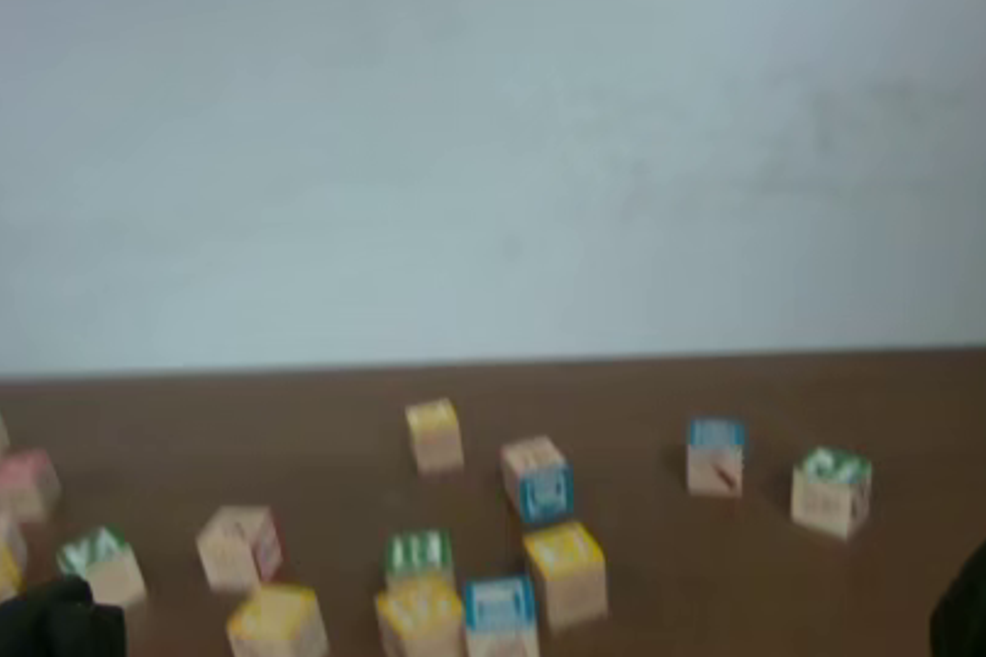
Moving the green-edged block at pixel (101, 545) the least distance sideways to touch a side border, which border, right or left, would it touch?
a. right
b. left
b
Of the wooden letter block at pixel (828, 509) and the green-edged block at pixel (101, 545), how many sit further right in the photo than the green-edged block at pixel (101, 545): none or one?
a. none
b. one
b
